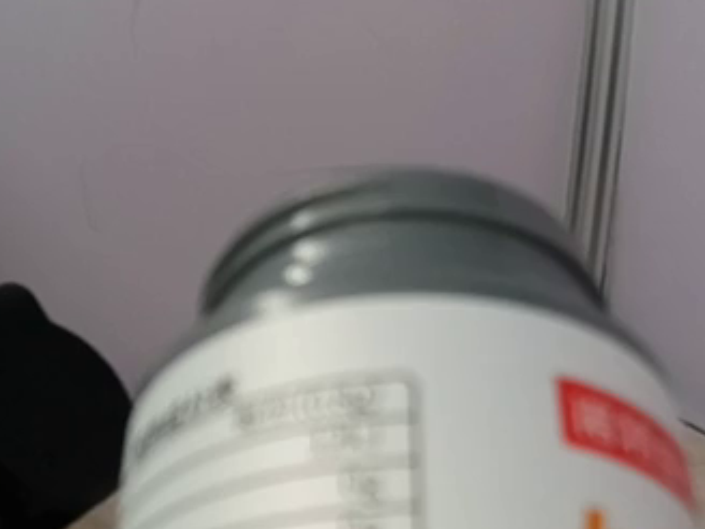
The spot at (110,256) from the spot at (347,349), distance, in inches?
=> 28.9 inches
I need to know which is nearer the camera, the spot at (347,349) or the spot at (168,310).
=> the spot at (347,349)
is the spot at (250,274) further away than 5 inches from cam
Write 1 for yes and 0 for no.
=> 0
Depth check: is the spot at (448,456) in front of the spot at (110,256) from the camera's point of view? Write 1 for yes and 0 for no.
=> 1
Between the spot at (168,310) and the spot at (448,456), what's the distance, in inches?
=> 30.1 inches
